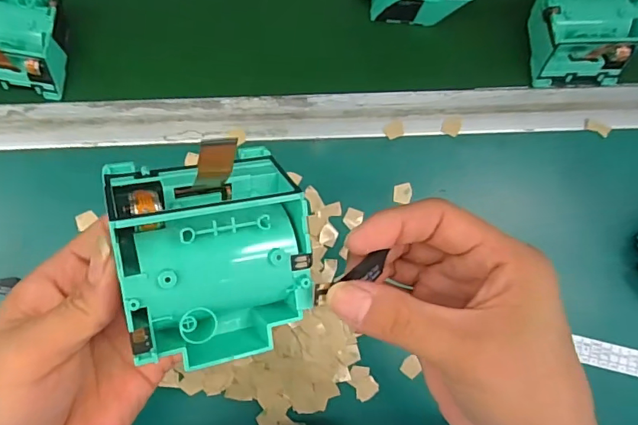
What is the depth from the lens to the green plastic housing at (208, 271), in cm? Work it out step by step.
Edges: (183, 165), (212, 366)
Physical size across the view ≈ 8.5 cm
Size in pixels = √((212 − 183)² + (366 − 165)²) = 203 px
Focal length ≈ 470 px
Distance from the camera = focal length × physical size ÷ size in pixels = 470 × 8.5 ÷ 203 = 19.7 cm
